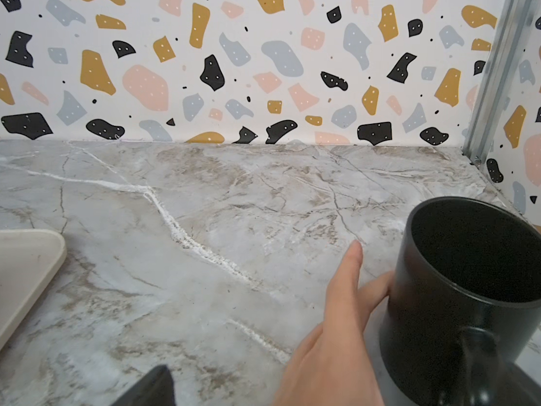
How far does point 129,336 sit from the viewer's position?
248 mm

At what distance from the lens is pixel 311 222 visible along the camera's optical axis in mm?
332

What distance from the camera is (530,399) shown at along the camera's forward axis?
0.226 ft

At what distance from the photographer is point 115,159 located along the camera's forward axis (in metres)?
0.45

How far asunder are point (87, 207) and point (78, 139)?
204 millimetres

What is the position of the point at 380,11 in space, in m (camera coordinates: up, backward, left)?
(0.233, -0.402, -0.145)

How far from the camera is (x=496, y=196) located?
1.146 ft

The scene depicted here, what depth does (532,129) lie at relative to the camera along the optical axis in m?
0.37

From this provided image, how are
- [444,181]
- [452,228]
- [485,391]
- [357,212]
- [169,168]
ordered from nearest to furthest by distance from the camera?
[485,391] < [452,228] < [357,212] < [444,181] < [169,168]

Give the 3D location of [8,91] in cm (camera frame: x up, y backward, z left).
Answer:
(13.8, -50.5, 33.4)

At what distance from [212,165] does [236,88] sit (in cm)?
11.6

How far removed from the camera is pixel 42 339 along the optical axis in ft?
0.83

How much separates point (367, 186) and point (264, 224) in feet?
0.44

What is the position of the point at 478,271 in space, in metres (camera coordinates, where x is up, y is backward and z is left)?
(-0.043, -0.198, -0.140)

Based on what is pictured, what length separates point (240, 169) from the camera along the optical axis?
418 mm

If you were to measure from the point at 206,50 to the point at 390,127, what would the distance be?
27.9cm

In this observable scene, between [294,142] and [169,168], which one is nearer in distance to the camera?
[169,168]

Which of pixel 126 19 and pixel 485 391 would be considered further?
pixel 126 19

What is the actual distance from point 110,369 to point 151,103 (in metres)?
0.35

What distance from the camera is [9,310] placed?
272mm

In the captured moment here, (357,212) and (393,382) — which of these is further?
(357,212)

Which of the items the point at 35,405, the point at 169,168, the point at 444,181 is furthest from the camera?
the point at 169,168

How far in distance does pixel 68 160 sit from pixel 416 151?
1.469 feet
